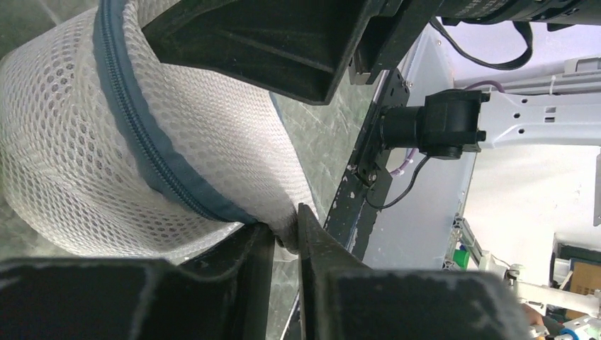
Question: Guess how far the point at [332, 203] is from the lens.
Answer: around 41.6 centimeters

Question: Guess how far the point at [30, 231] is from the lens.
Answer: around 19.1 centimeters

Question: Guess how far the point at [329, 64] is from the lens.
Answer: around 11.1 centimeters

Question: Guess how far the point at [66, 251] is from the lens.
Answer: around 20.4 centimeters

Question: Guess how far the point at [425, 56] is from the lens.
Answer: around 58.9 centimeters

Question: Guess how far the point at [441, 154] is from the lens.
Answer: around 40.0 centimeters

